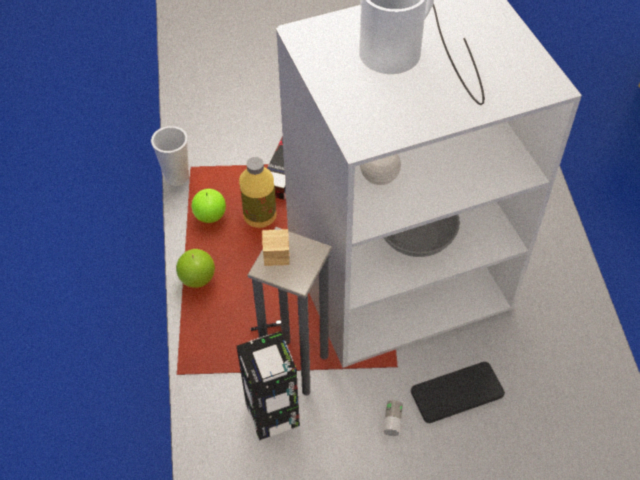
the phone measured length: 0.14 m
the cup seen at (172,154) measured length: 0.11 m
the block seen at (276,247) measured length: 0.05 m
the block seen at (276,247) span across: 0.03 m
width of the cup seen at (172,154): 0.05 m
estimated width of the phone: 0.07 m
